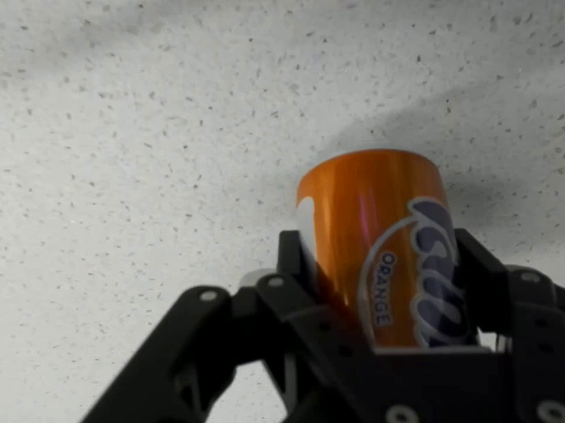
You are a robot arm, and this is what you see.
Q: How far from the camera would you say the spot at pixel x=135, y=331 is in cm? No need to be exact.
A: In this image, the depth of the spot at pixel x=135, y=331 is roughly 30 cm.
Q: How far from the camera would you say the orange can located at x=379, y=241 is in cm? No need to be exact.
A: In this image, the depth of the orange can located at x=379, y=241 is roughly 13 cm.
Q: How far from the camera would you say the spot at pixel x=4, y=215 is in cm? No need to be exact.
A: In this image, the depth of the spot at pixel x=4, y=215 is roughly 23 cm.
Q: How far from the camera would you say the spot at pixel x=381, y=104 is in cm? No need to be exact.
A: In this image, the depth of the spot at pixel x=381, y=104 is roughly 19 cm.
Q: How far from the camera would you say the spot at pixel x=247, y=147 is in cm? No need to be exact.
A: In this image, the depth of the spot at pixel x=247, y=147 is roughly 20 cm.
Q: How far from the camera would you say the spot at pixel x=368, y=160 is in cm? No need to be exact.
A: In this image, the depth of the spot at pixel x=368, y=160 is roughly 15 cm.
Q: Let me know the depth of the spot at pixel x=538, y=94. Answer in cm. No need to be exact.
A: Relative to the camera, the spot at pixel x=538, y=94 sits at a depth of 18 cm.
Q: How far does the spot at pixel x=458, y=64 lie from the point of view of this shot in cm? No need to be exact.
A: The spot at pixel x=458, y=64 is at a depth of 18 cm.
